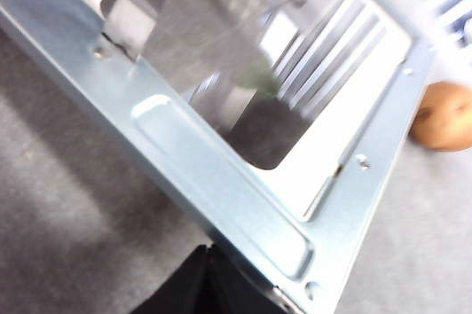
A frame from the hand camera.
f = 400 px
How far do I shift left or right to line up with the round tan potato? Tell me briefly.
=> My estimate is 20.8 cm to the right.
what's the forward distance to the round tan potato from the fingertips along the gripper's pointing direction
Tell me briefly.
=> I'd say 23.9 cm.
